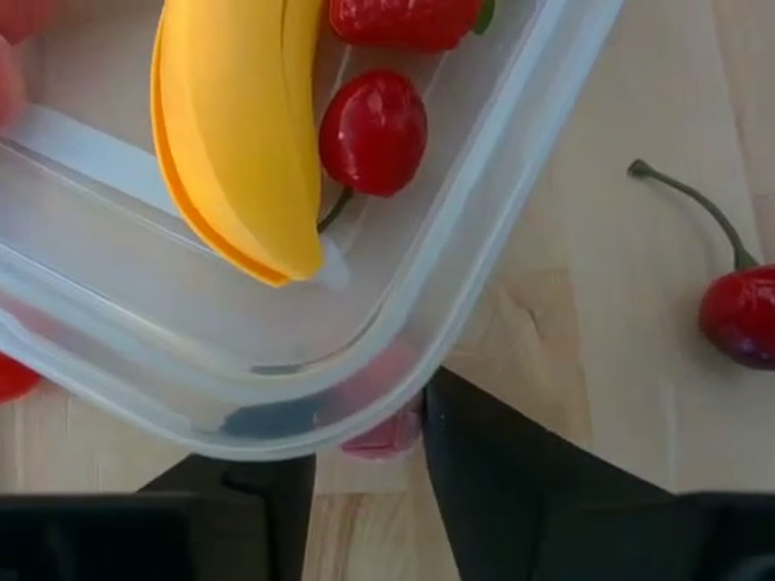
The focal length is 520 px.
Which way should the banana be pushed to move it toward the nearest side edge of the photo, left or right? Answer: Left.
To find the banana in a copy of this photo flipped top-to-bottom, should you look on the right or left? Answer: Left.
